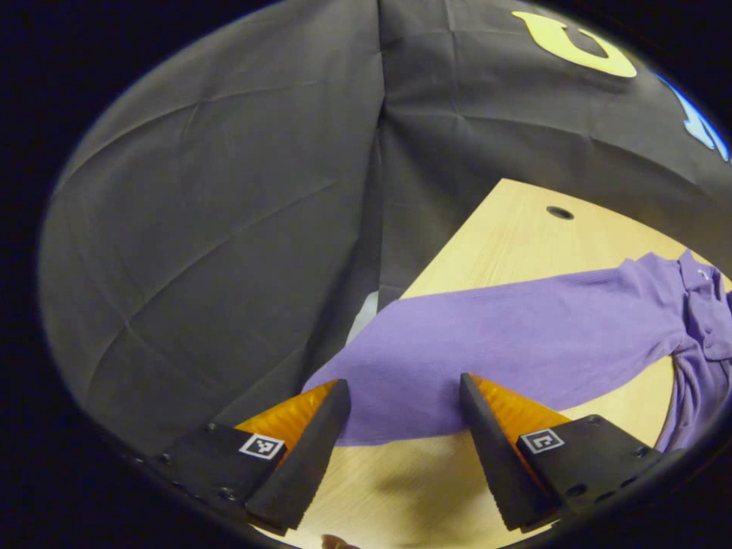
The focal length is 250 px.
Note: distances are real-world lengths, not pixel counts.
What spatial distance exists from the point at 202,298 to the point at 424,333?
52.6 centimetres

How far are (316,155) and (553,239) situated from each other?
60.2 centimetres

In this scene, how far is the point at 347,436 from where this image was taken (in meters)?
0.12

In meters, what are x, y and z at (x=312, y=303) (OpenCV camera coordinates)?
(-0.173, 0.105, 0.762)

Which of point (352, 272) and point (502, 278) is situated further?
point (352, 272)

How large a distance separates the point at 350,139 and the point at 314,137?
0.443ft

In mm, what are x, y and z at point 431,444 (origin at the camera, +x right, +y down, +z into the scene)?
(36, 119, 112)

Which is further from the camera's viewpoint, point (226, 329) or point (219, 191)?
point (226, 329)

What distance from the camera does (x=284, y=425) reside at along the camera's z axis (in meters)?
0.09

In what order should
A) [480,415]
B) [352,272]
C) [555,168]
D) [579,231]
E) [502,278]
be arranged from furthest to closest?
[352,272] > [555,168] > [579,231] > [502,278] > [480,415]

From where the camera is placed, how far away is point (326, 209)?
69.0 centimetres

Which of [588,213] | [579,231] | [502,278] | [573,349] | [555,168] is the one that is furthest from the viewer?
[555,168]

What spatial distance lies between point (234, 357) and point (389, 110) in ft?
3.24

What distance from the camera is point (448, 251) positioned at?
10.86 inches

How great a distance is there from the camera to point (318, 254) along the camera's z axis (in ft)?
2.36

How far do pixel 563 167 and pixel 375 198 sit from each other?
0.63m

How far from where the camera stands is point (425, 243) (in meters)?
0.90

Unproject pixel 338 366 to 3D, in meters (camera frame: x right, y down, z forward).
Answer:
(-0.021, 0.074, 0.163)

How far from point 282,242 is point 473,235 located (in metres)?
0.48

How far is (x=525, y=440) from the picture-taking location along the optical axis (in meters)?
0.05

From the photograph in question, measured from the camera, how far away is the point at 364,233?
33.97 inches

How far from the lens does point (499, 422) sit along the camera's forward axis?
77 millimetres
